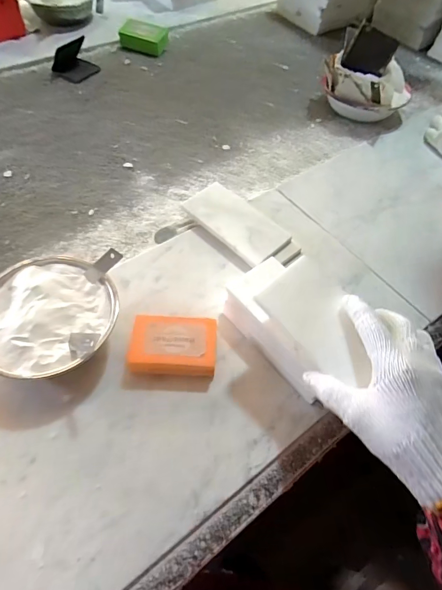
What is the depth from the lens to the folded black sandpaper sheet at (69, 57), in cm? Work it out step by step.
Edge pixels: (83, 35), (75, 83)
True size parallel to the image plane ~ 9.8 cm
Apparent size = sqrt((83 - 75)**2 + (83 - 35)**2) = 49 px
Focal length ~ 380 px
Depth = focal length * true size / apparent size = 380 * 9.8 / 49 = 76.0 cm
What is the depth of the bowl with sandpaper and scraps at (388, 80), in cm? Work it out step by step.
Edge pixels: (363, 20), (363, 122)
True size parallel to the image plane ~ 19.3 cm
Apparent size = 122 - 20 = 102 px
Depth = focal length * true size / apparent size = 380 * 19.3 / 102 = 71.9 cm
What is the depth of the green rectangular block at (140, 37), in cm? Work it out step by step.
Edge pixels: (118, 31), (167, 44)
True size parallel to the image plane ~ 11.3 cm
Apparent size = sqrt((167 - 118)**2 + (44 - 31)**2) = 51 px
Depth = focal length * true size / apparent size = 380 * 11.3 / 51 = 84.2 cm
